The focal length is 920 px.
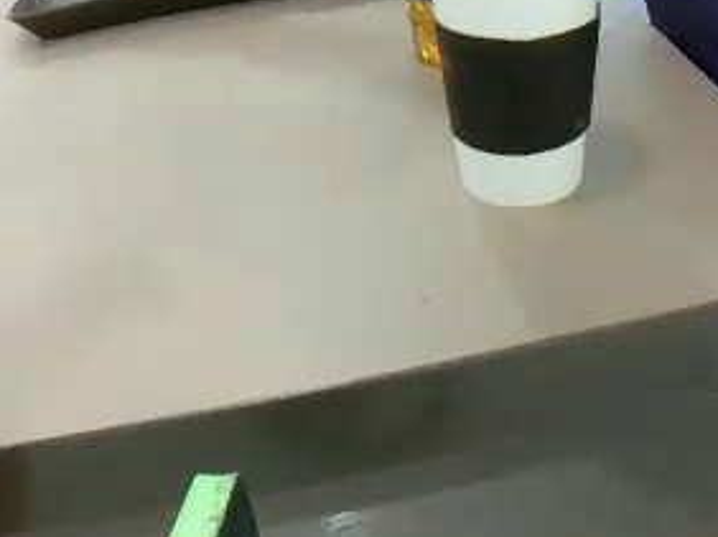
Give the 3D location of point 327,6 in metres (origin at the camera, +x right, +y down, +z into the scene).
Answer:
(-0.028, -0.196, 0.677)

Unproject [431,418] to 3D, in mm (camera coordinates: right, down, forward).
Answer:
(24, 51, 307)

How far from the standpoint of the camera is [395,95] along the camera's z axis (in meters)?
0.541

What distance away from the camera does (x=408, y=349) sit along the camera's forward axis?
14.14 inches

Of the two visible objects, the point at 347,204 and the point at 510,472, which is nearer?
the point at 510,472

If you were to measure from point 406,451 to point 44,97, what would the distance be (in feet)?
1.411

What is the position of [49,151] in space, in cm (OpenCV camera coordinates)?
(-19.2, -6.9, 54.6)

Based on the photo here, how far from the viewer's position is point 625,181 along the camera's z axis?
1.433ft

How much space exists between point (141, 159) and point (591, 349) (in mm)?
312

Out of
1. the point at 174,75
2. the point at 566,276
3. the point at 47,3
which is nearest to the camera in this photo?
the point at 566,276

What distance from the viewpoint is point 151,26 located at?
0.697 m

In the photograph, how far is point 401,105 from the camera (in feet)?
1.734

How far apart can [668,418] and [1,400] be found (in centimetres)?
26.6

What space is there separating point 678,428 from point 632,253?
4.30 inches

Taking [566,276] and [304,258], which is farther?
[304,258]

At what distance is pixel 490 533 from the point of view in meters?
0.280

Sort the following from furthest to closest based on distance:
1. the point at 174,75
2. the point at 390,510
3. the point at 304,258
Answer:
the point at 174,75
the point at 304,258
the point at 390,510

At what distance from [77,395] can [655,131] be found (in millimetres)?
320

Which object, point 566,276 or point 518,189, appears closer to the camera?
point 566,276

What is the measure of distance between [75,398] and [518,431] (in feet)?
0.586

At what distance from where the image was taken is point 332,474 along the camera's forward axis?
1.009 ft

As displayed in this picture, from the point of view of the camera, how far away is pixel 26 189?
514 mm

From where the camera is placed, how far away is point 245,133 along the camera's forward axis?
0.528 metres
